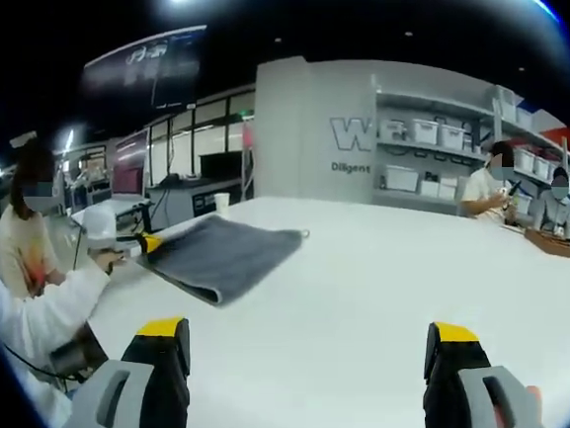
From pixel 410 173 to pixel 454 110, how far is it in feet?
3.535

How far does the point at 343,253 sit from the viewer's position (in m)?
0.508

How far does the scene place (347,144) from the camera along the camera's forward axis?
8.774 feet

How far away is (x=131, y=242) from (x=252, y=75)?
3.874 meters

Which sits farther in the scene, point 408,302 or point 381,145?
point 381,145

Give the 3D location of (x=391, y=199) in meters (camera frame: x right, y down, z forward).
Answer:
(1.394, -0.213, 2.487)

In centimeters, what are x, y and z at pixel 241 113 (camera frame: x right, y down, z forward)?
(-87.1, -196.4, 367.0)

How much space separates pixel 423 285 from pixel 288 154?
276.5 cm

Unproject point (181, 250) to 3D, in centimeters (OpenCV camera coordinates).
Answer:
(-28.6, 9.5, 51.6)

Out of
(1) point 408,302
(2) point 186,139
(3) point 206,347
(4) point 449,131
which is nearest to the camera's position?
(3) point 206,347

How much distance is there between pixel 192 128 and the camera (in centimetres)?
419.6

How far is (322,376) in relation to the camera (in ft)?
0.596

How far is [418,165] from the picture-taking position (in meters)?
2.324

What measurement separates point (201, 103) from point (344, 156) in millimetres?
3370

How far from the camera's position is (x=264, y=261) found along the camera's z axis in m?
0.454

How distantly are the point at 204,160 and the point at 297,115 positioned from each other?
207.3 cm

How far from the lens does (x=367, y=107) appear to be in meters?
2.430

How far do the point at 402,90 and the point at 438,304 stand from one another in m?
2.977

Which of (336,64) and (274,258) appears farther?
(336,64)

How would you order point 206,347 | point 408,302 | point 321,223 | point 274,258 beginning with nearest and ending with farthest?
point 206,347 → point 408,302 → point 274,258 → point 321,223

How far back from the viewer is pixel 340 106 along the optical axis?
257.1 cm

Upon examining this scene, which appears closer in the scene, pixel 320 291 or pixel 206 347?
pixel 206 347

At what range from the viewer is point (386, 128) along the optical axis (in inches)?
77.71
